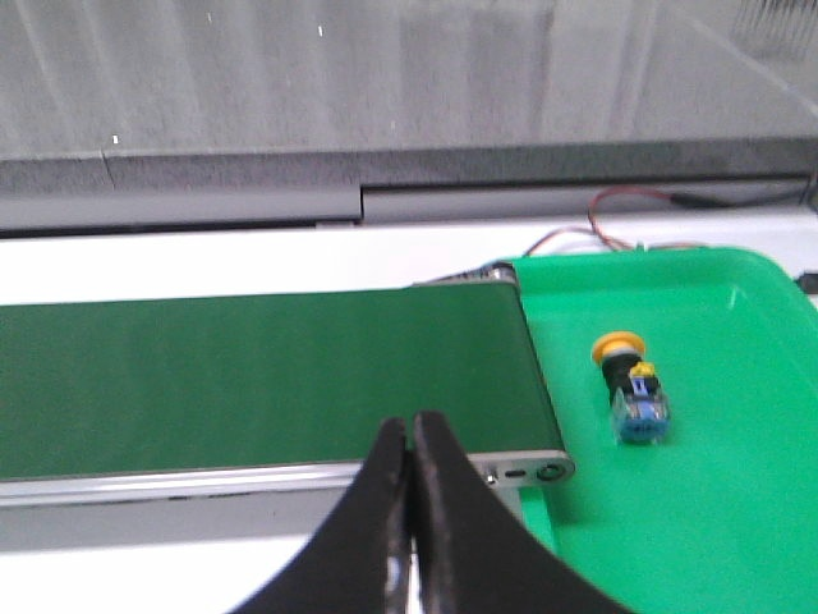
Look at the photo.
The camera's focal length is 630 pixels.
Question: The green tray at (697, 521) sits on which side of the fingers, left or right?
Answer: Right

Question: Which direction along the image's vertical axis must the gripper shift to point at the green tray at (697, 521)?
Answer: Down

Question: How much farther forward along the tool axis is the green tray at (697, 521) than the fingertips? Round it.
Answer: 22 cm

